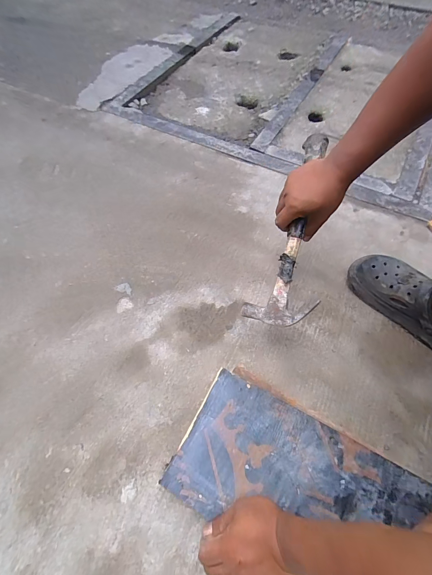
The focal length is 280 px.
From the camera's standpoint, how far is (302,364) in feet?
1.852

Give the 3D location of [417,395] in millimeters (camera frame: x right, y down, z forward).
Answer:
(382, 204, 537)

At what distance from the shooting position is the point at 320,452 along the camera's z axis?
0.447m

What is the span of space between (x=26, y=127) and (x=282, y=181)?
865 millimetres

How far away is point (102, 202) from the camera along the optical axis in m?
0.799

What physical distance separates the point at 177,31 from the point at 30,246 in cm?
129.1

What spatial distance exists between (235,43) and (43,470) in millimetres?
1658

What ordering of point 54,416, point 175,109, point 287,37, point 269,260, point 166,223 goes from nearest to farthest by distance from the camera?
point 54,416 → point 269,260 → point 166,223 → point 175,109 → point 287,37

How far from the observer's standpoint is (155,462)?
19.21 inches

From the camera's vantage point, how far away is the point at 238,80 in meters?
1.128

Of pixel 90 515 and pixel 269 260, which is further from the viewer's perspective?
pixel 269 260

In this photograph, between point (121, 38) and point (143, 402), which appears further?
point (121, 38)

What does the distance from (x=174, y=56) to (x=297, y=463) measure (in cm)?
151.3

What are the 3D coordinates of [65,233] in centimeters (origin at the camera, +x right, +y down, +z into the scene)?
(-39.5, -14.1, 74.2)

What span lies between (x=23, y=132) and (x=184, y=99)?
0.569m

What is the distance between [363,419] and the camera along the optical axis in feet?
1.694

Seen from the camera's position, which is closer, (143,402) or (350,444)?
(350,444)

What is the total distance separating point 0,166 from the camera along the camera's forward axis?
34.22 inches

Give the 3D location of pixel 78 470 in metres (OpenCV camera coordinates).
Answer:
(-0.234, 0.311, 0.482)

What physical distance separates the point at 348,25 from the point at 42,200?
161.0cm

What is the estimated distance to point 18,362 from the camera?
574 mm

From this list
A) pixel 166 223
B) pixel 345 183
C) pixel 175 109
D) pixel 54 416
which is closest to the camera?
pixel 345 183

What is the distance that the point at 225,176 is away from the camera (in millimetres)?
829
